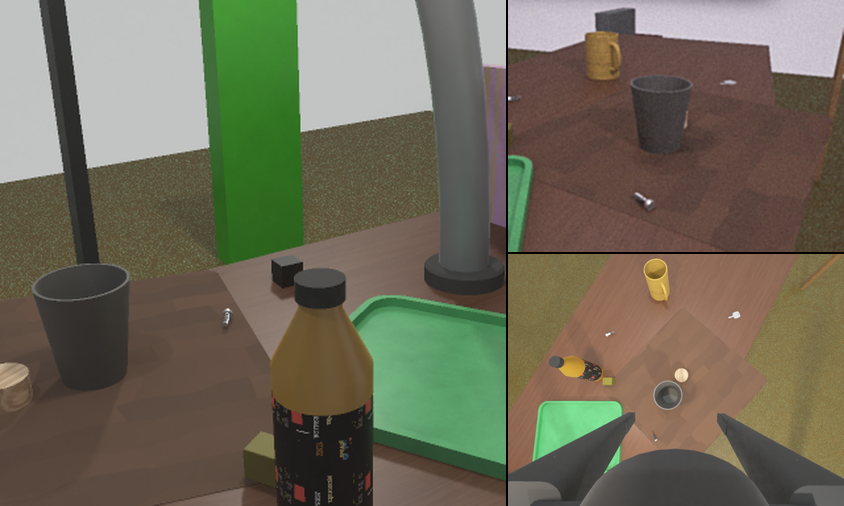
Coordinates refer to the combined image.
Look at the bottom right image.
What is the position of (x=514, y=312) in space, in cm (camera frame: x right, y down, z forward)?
(-179.3, -74.5, 160.3)

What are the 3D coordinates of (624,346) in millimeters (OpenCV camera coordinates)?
(-198, -131, 559)

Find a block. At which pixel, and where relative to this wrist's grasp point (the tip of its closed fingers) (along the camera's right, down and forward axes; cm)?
[609, 380], offset (-24.1, -3.7, 35.8)

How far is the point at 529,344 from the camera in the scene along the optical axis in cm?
154.9

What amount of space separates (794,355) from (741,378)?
130.5 cm

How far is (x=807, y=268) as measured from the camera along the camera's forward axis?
1.52 meters

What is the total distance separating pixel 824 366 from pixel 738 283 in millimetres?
1460

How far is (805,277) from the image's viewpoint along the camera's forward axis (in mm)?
1507

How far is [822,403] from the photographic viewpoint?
134.7 centimetres

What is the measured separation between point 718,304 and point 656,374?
0.37m

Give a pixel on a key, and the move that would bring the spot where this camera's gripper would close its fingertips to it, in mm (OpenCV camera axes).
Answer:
[735,315], offset (227, -288, 391)

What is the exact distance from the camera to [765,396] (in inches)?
54.23

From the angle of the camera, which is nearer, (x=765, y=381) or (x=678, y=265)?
(x=765, y=381)

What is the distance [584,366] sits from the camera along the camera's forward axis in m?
0.44

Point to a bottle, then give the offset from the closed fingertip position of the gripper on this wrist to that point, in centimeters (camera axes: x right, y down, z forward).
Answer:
(577,367), offset (-28.4, -7.5, 25.6)

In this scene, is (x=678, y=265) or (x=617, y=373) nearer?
(x=617, y=373)

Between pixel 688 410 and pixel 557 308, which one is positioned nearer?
pixel 688 410

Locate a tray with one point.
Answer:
[572,424]

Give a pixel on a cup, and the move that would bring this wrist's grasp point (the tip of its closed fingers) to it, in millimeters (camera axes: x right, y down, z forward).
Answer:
(667, 395), offset (-30, 14, 364)

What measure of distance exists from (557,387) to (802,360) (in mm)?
1905

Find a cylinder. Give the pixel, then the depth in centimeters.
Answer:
(681,375), 51.0 centimeters

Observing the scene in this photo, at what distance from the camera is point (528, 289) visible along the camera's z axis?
163.1cm

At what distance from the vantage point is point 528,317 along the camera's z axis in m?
1.59
